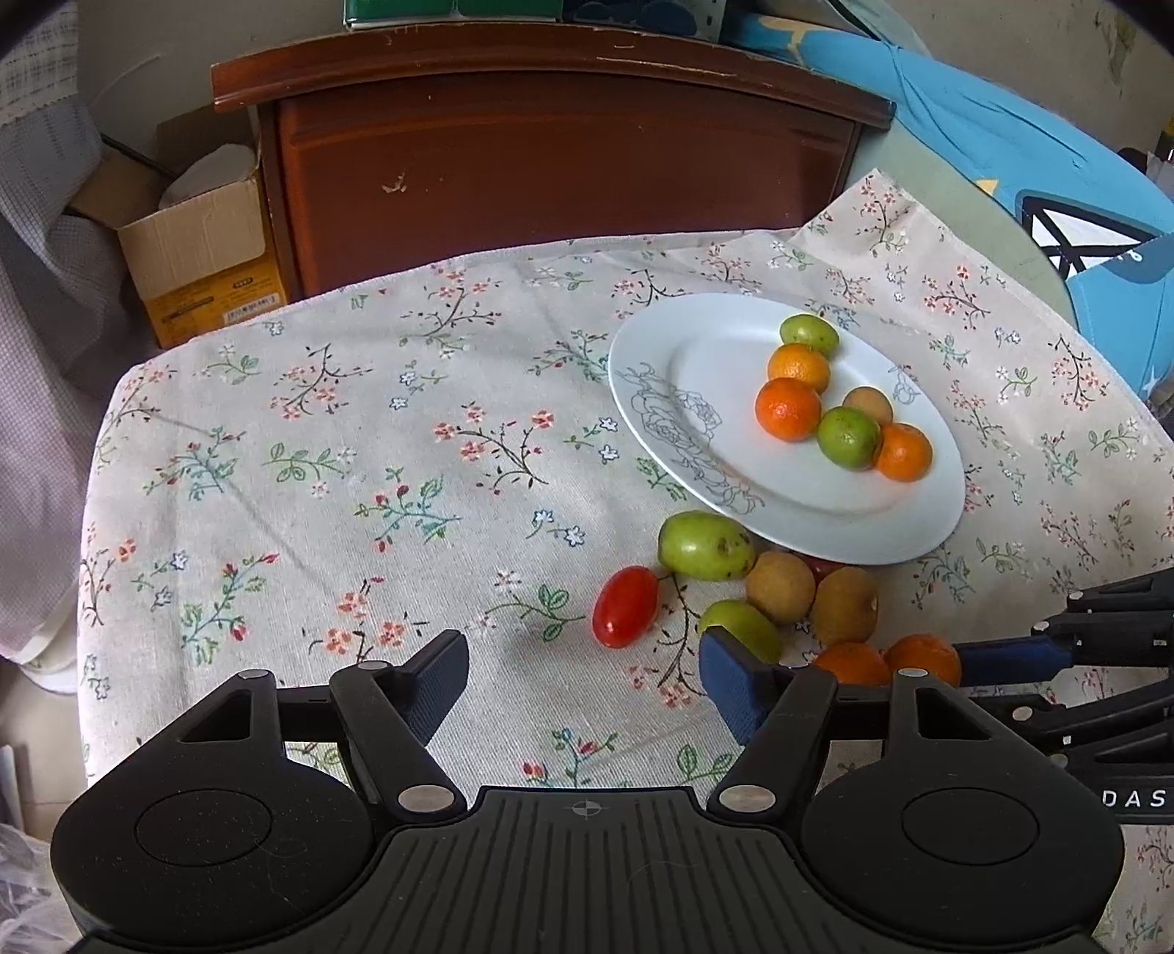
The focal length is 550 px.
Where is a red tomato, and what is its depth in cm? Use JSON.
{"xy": [626, 606], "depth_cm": 18.5}
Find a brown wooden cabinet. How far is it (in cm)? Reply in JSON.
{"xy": [558, 162], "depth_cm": 29.7}
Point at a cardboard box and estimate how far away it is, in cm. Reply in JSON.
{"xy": [199, 257], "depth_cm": 32.0}
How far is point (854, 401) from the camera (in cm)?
26.2
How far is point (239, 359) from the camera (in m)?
0.258
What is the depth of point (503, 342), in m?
0.287
